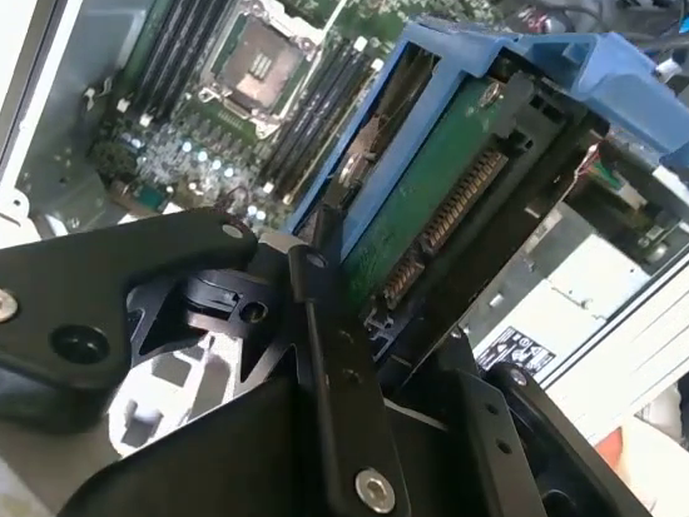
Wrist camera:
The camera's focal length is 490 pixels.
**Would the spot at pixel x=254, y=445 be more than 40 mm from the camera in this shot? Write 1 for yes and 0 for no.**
1

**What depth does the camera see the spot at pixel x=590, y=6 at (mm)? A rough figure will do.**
405

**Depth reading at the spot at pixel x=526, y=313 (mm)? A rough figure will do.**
356

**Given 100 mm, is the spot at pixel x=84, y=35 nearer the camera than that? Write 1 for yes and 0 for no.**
0

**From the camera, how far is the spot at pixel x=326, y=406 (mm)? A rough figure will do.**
72

